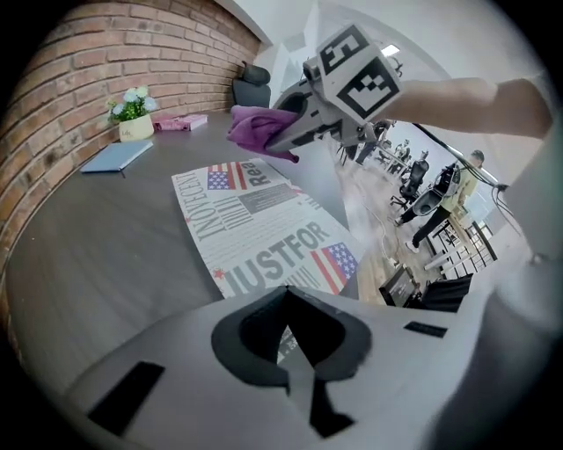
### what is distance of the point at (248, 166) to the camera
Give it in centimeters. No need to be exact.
22 cm.

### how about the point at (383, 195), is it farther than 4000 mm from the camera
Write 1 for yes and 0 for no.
0

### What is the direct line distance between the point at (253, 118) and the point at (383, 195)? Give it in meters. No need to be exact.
It's about 3.40 m.

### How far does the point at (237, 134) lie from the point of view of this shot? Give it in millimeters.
It's about 159 mm away.

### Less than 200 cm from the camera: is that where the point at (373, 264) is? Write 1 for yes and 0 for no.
1

